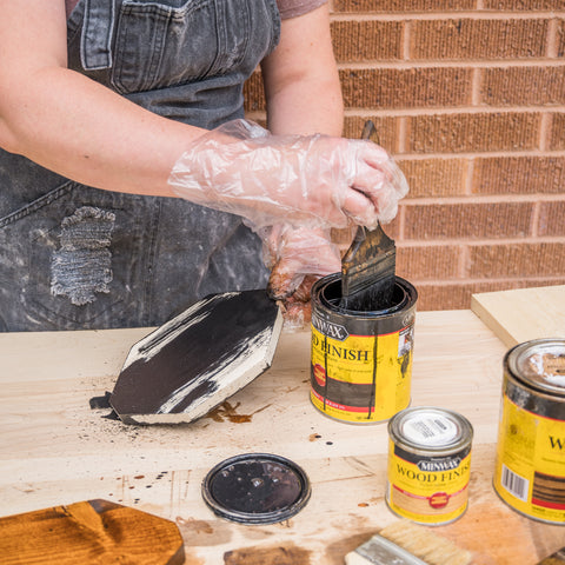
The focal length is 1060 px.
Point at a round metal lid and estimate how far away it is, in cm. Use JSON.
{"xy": [256, 489], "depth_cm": 94.1}
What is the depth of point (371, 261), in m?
1.017
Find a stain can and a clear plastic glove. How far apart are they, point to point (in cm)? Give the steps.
Stain can: at (360, 354), depth ~ 99.9 cm
Clear plastic glove: at (288, 177), depth ~ 105.8 cm
Gap across the image ~ 18.6 cm
Depth gap = 105.8 - 99.9 = 5.9 cm
Straight-line distance = sqrt(gap across the image**2 + depth gap**2) = sqrt(18.6**2 + 5.9**2) = 19.5 cm
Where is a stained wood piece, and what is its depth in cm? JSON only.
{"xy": [198, 359], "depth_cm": 106.6}
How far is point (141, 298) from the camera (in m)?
1.339
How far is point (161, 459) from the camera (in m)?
0.982
